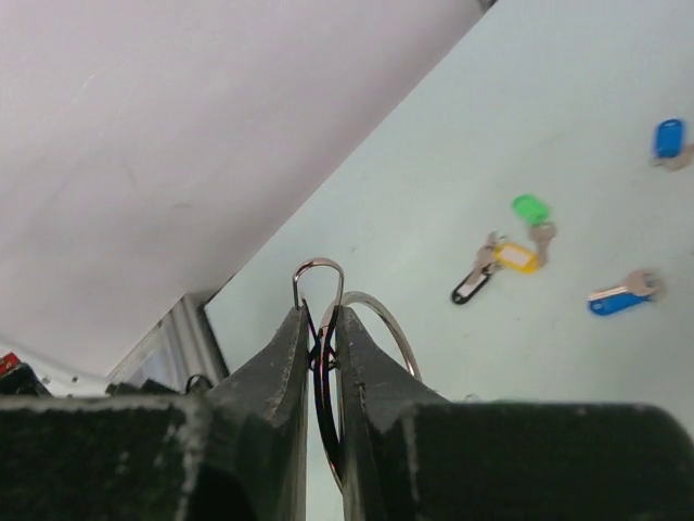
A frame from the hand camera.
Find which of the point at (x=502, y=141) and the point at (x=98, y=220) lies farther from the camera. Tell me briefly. The point at (x=98, y=220).
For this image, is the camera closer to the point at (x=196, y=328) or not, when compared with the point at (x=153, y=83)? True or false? false
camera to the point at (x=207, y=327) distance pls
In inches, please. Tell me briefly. 29.4 inches or so.
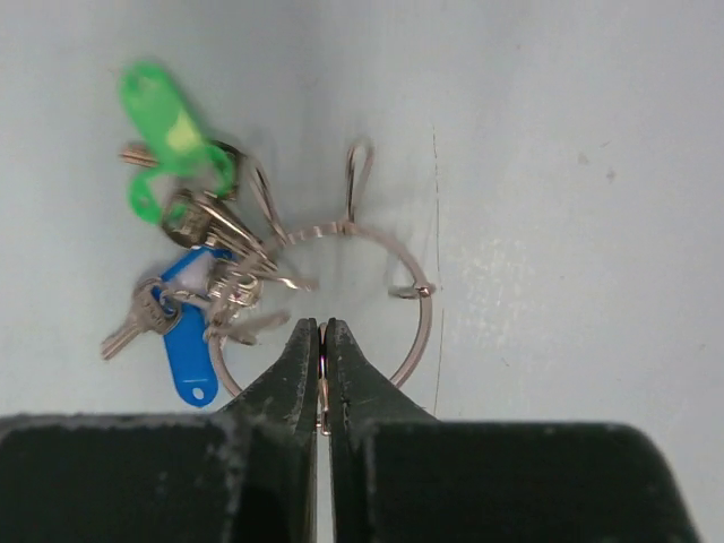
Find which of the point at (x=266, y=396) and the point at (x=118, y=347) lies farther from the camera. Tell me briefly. The point at (x=118, y=347).
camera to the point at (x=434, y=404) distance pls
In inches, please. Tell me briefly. 8.6 inches or so.
